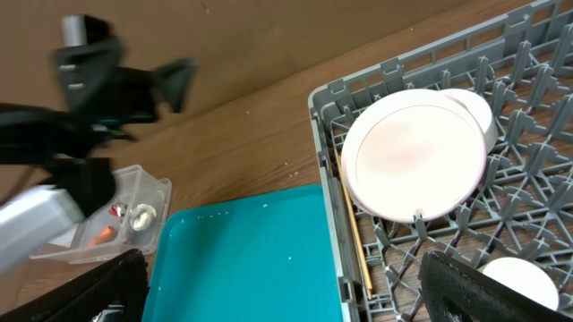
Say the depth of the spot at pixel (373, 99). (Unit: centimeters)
Roughly 55.2 cm from the viewpoint.
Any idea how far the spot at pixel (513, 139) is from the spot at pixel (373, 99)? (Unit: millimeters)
Roughly 228 mm in a straight line.
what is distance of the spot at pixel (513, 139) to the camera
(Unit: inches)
16.1 in, roughly.
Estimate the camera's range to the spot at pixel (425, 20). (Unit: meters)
Roughly 0.622 m.
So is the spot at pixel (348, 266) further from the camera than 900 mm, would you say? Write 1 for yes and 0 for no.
0
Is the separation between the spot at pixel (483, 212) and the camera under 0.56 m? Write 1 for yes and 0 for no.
1
